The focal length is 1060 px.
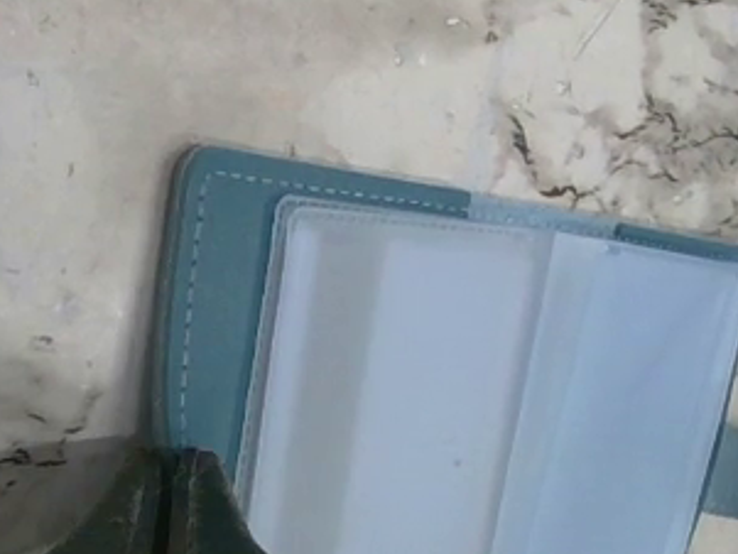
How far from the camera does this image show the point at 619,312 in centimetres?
22.0

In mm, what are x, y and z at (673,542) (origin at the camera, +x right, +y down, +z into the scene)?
(70, 62, 255)

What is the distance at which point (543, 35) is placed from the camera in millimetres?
191

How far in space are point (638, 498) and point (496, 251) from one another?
8.0 cm

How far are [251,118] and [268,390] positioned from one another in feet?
0.132

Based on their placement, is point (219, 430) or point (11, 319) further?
point (219, 430)

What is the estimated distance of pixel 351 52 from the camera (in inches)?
6.35

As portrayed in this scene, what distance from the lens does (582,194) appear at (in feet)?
0.686

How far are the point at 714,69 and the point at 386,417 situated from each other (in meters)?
0.107

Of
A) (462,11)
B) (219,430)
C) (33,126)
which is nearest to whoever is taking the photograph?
(33,126)

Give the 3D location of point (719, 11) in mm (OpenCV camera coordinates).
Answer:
(69, -53, 228)

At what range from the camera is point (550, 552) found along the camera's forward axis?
22.2 cm

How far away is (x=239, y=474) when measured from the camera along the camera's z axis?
158 millimetres

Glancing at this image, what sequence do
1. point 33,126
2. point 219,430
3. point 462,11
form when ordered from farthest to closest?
point 462,11, point 219,430, point 33,126

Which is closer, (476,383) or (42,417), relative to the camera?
(42,417)

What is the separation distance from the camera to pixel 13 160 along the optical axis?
0.127 meters

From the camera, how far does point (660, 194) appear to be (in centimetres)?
22.8

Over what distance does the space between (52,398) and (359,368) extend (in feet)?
0.176

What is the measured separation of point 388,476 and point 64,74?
90mm

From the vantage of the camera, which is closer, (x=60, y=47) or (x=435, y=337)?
(x=60, y=47)

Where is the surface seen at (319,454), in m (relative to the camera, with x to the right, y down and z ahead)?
(-0.008, 0.029, 0.171)

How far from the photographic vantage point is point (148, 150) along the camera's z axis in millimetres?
140
